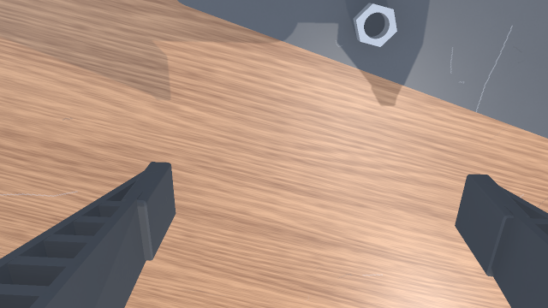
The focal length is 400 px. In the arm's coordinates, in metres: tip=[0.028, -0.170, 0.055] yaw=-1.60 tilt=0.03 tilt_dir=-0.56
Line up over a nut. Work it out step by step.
Nut: pixel (387, 28)
Where the gripper would land: (306, 126)
Gap right in the image ≈ 0.033 m
Gap up in the image ≈ 0.048 m
Image right, in the arm's axes = (cos(yaw), sin(yaw)) = (cos(-1.60), sin(-1.60)) = (-0.029, -1.000)
Image up, in the arm's axes = (-sin(yaw), cos(yaw)) = (1.000, -0.029)
Move = gap right × image right + gap up × image up = 0.033 × (-0.029, -1.000) + 0.048 × (1.000, -0.029) = (0.047, -0.034) m
New position = tip + move = (0.028, -0.170) + (0.047, -0.034) = (0.075, -0.204) m
Length of the move = √(0.047² + (-0.034)²) = 0.058 m
Lined up before moving (within 0.02 m)? 0.058 ≥ 0.02, so no
